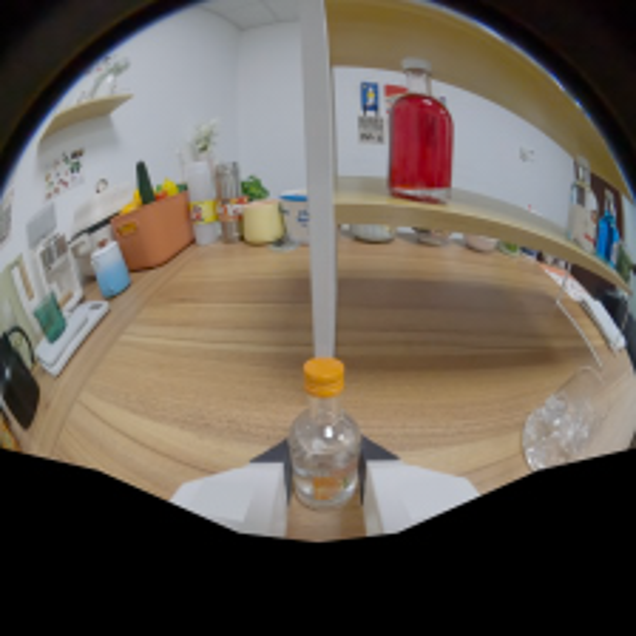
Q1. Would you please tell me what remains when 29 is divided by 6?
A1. The remainder is 5 when 29 is divided by 6.

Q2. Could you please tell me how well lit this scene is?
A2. Brightly and evenly lit

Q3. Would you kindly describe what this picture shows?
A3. A wide-angle view of a wooden counter with a small clear bottle with an orange cap in front, a shelf holding a bottle of red liquid, and various kitchen items around the edges.

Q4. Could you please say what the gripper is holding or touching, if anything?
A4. A clear bottle with an orange cap

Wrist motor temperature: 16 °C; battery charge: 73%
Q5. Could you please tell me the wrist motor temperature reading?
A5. The wrist motor temperature is 16 °C.

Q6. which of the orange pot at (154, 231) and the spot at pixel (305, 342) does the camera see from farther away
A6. the orange pot at (154, 231)

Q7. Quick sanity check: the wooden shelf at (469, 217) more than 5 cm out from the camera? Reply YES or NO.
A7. YES

